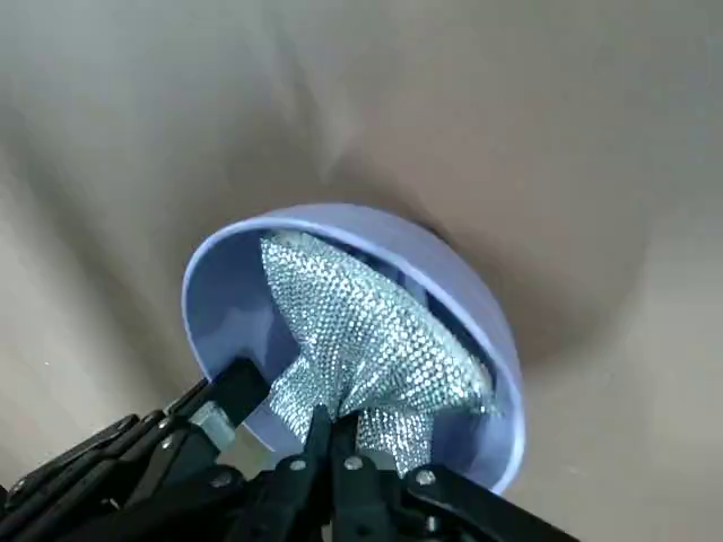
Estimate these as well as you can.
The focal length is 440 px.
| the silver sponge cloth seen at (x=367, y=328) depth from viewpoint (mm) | 137 |
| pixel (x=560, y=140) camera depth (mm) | 138 |
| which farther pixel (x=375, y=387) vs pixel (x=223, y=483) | pixel (x=375, y=387) |
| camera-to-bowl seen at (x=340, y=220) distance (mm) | 129 |
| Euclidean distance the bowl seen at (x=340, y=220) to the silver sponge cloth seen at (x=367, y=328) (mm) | 35 |
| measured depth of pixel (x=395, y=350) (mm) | 137 |
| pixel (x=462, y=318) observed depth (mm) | 117 |
